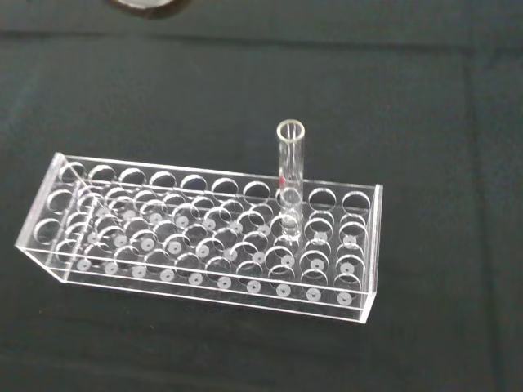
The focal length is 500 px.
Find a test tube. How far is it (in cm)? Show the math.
Location: (291, 130)
Edge pixels: (279, 178), (302, 178)
Size in pixels = 302 - 279 = 23 px
Physical size: about 1.5 cm
Distance = focal length * physical size / size in pixels = 500 * 1.5 / 23 = 32.6 cm
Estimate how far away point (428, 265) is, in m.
0.405
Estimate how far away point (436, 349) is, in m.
0.372
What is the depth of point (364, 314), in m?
0.365
